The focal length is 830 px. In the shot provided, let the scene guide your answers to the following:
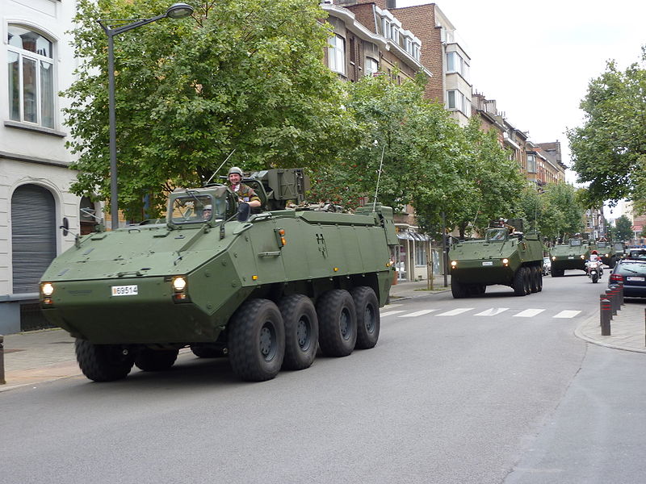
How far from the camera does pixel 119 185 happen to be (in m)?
17.8

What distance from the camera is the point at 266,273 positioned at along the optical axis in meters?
10.2

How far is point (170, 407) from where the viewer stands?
8.47m

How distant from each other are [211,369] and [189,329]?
2.59 m

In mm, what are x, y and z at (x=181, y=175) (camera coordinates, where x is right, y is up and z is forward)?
(-3105, 1459, 18266)

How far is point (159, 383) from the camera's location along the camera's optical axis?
10492 mm

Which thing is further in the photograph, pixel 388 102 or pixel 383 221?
pixel 388 102

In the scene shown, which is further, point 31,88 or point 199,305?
point 31,88

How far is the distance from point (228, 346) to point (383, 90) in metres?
23.6

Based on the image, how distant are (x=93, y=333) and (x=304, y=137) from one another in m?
9.42

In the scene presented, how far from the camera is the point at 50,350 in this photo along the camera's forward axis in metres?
15.3

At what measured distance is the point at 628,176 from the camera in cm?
2994

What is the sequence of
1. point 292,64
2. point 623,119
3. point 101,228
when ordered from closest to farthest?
point 101,228
point 292,64
point 623,119

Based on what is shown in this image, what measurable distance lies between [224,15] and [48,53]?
5899mm

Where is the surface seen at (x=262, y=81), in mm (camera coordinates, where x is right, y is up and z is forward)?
(-1285, 3379, 17578)

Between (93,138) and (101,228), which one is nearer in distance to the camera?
(101,228)

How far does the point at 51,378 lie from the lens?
37.9 ft

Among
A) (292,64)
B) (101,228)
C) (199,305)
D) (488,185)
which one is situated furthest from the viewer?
(488,185)

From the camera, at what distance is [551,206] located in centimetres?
7238

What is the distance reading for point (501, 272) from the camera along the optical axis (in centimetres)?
2669

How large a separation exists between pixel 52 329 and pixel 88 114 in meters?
5.37

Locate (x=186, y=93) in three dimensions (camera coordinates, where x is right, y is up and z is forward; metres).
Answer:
(-2.85, 3.10, 17.44)

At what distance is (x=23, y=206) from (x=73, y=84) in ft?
10.9
